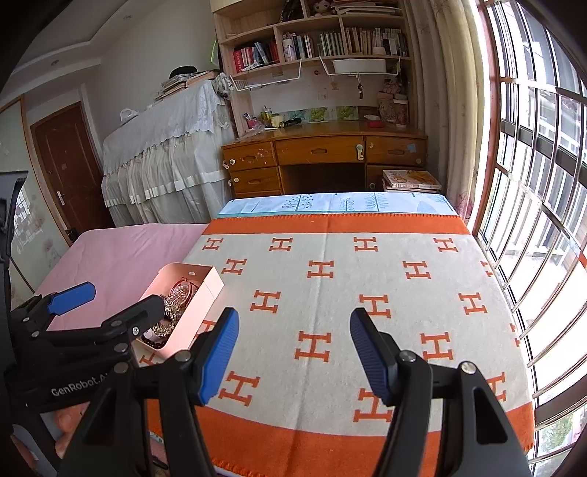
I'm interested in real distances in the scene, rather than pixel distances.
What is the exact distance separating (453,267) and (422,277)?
0.08 meters

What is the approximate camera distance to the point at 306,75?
1.24m

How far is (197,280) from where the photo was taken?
414 millimetres

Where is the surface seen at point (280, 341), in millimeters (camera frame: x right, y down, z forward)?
(-20, 125, 299)

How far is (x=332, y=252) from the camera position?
0.42 metres

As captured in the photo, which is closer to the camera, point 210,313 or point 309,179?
point 210,313

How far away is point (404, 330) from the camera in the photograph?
0.27 metres

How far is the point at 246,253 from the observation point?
1.532 ft

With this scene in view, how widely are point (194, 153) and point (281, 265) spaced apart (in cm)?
116.8

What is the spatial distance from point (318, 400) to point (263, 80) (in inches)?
70.95

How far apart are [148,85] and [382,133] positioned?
1.93 meters

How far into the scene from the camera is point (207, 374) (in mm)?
72

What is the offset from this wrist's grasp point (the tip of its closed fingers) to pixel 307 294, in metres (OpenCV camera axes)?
(0.021, 0.030, 0.229)

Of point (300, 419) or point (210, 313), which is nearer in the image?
point (300, 419)

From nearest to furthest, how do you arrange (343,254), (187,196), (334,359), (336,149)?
(334,359), (343,254), (336,149), (187,196)

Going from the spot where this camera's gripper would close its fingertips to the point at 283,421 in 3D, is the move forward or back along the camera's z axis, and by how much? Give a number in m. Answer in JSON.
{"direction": "forward", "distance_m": 0.080}

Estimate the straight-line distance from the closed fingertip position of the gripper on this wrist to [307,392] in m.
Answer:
0.17

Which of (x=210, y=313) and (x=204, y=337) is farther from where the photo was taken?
(x=210, y=313)

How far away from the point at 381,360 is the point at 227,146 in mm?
1383

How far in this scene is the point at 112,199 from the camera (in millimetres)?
1613

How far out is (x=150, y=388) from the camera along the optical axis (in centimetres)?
6.1

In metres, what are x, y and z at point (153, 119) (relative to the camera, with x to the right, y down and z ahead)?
(-1.092, -1.030, 1.254)

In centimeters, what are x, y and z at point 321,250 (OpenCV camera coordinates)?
(5.4, -0.6, 43.8)

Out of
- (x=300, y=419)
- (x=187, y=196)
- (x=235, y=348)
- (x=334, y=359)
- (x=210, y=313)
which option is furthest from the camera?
(x=187, y=196)

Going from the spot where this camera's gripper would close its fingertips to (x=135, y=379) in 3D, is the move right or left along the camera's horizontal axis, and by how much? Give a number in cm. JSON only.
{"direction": "left", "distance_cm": 6.4}

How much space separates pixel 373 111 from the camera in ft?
4.24

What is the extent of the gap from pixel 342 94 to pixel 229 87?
0.78 meters
